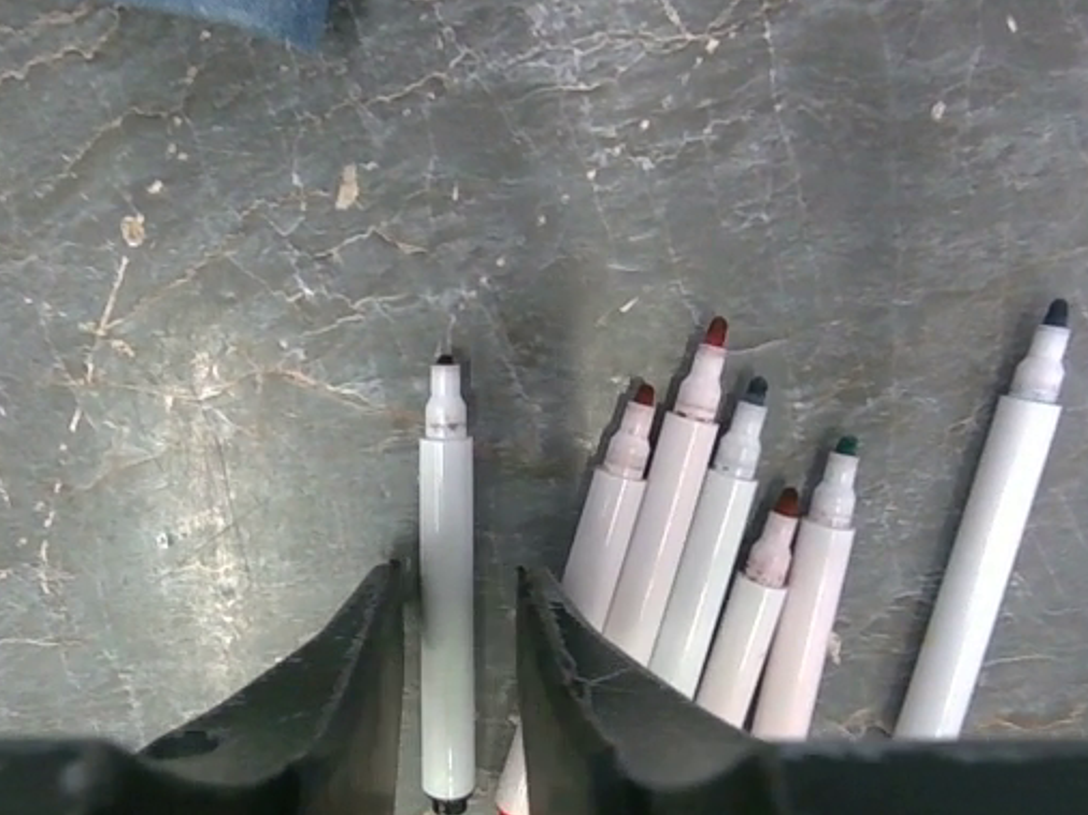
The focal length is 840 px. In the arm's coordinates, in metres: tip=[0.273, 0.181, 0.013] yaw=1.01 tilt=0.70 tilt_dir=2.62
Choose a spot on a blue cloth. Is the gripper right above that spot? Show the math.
Blue cloth: at (287, 11)
Spot straight below the gripper: (460, 594)
Offset right in the picture ≈ -0.023 m
Offset up in the picture ≈ 0.089 m
Picture right, in the arm's axes = (cos(yaw), sin(yaw)) = (cos(1.01), sin(1.01)) = (0.532, 0.847)
Picture up, in the arm's axes = (-sin(yaw), cos(yaw)) = (-0.847, 0.532)
Move = offset right × picture right + offset up × picture up = -0.023 × (0.532, 0.847) + 0.089 × (-0.847, 0.532) = (-0.088, 0.028) m
Goal = tip + move = (0.273, 0.181) + (-0.088, 0.028) = (0.185, 0.209) m
Distance to move = √((-0.088)² + 0.028²) = 0.092 m
Lined up (within 0.02 m)? 0.092 ≥ 0.02, so no
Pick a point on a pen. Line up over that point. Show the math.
Pen: at (1026, 411)
Spot straight below the gripper: (460, 594)
Offset right in the picture ≈ 0.095 m
Offset up in the picture ≈ 0.033 m
Picture right, in the arm's axes = (cos(yaw), sin(yaw)) = (cos(1.01), sin(1.01)) = (0.532, 0.847)
Picture up, in the arm's axes = (-sin(yaw), cos(yaw)) = (-0.847, 0.532)
Move = offset right × picture right + offset up × picture up = 0.095 × (0.532, 0.847) + 0.033 × (-0.847, 0.532) = (0.023, 0.098) m
Goal = tip + move = (0.273, 0.181) + (0.023, 0.098) = (0.296, 0.279) m
Distance to move = √(0.023² + 0.098²) = 0.101 m
Already lined up (within 0.02 m)? 0.101 ≥ 0.02, so no
